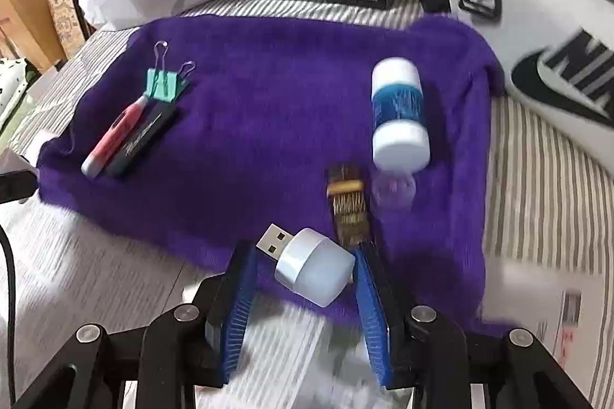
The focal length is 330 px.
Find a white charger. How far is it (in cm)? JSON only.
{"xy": [315, 267], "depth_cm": 11.0}
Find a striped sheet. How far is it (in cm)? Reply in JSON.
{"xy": [557, 212], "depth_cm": 18.2}
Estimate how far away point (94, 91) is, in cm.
26.7
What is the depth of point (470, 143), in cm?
18.7
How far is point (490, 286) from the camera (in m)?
0.16
